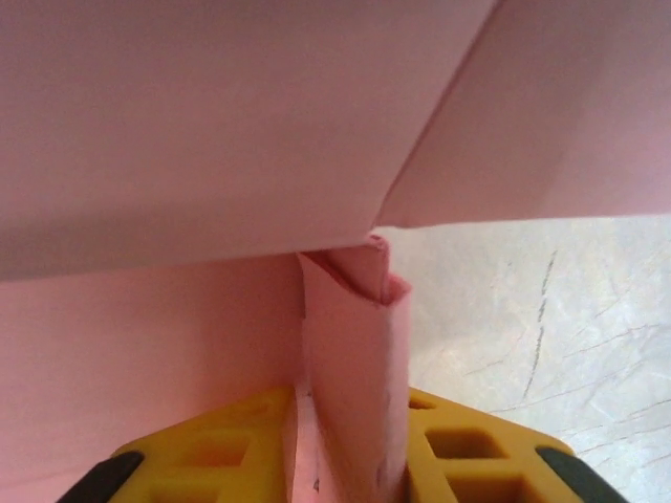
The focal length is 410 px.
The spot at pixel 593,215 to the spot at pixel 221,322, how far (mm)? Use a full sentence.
In the real scene, the spot at pixel 593,215 and the spot at pixel 221,322 are separated by 102 millimeters, point to point.
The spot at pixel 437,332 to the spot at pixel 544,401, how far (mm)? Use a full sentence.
In the real scene, the spot at pixel 437,332 and the spot at pixel 544,401 are separated by 50 millimeters, point to point.
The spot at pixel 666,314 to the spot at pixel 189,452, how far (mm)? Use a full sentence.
In the real scene, the spot at pixel 666,314 and the spot at pixel 189,452 are separated by 149 millimeters, point to point.
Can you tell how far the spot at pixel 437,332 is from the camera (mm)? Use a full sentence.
Looking through the camera, the spot at pixel 437,332 is about 107 millimeters away.
